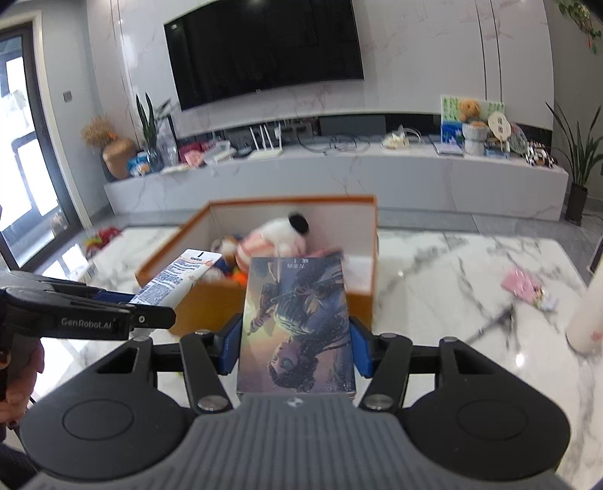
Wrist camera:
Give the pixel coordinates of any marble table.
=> (452,287)
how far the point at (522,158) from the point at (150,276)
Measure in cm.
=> Approx. 172.4 cm.
